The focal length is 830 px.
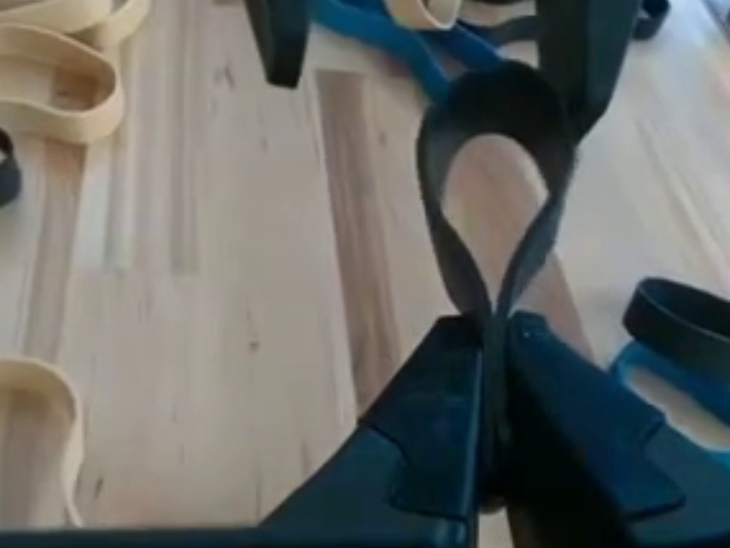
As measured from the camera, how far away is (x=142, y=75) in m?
0.330

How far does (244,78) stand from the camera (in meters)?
0.343

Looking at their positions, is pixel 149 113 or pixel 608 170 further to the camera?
pixel 608 170

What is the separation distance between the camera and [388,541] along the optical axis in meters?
0.036

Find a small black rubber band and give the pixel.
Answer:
(436, 185)

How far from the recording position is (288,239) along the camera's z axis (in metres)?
0.295

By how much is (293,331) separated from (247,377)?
23 millimetres

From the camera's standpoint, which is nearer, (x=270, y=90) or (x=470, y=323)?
(x=470, y=323)

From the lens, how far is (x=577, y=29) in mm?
115

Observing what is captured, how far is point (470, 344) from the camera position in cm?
9.4

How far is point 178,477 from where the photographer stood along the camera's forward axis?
0.771 ft

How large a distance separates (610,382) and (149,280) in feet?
0.692

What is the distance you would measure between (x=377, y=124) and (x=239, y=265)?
0.097 meters

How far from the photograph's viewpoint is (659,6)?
44.3cm

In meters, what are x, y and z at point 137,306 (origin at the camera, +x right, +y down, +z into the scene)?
(-0.071, 0.009, 0.265)

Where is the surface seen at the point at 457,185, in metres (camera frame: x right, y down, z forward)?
(0.038, -0.036, 0.332)

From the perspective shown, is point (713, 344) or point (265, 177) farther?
point (265, 177)

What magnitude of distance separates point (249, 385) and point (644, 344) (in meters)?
0.133
